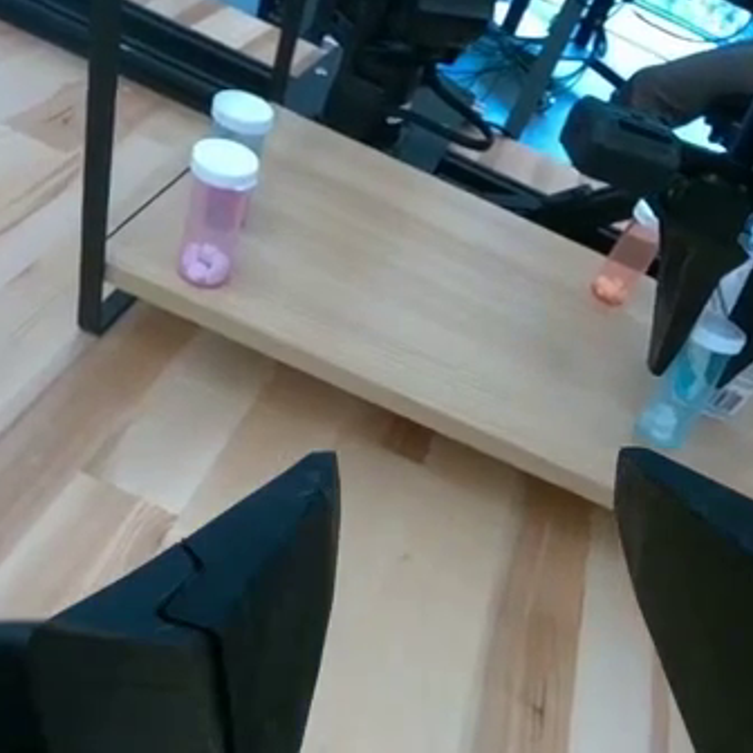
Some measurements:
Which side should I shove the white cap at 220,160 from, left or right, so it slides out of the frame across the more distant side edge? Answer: left
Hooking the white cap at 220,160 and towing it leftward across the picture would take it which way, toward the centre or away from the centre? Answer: away from the centre
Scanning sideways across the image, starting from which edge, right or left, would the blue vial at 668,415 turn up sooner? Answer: right
